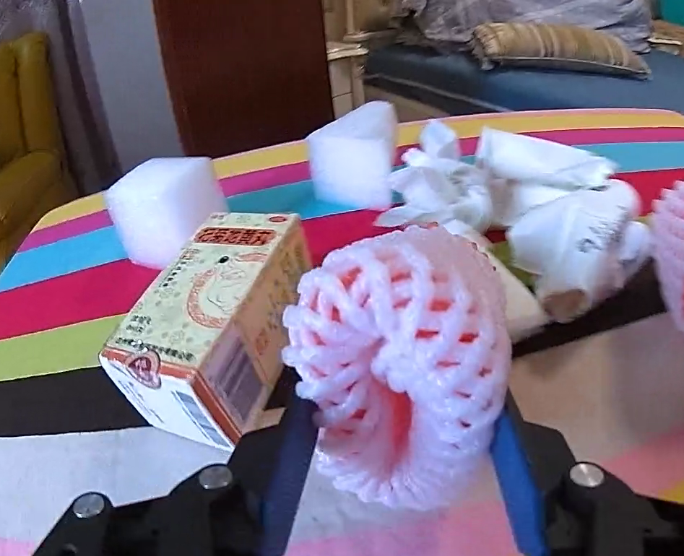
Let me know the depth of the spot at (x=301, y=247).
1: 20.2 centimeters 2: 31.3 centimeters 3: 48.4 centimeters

1

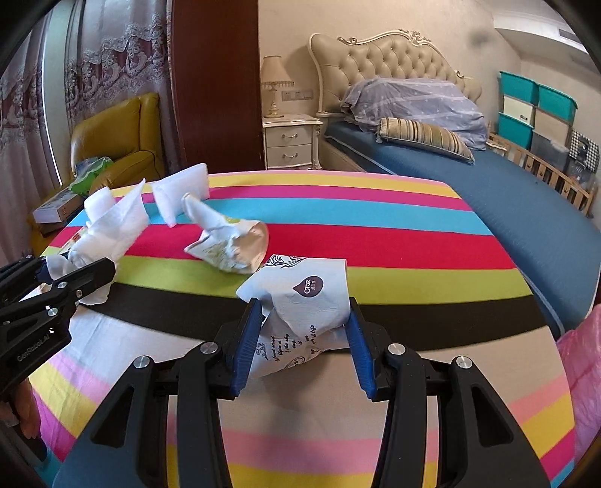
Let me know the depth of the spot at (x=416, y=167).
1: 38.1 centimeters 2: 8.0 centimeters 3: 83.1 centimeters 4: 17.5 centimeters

3

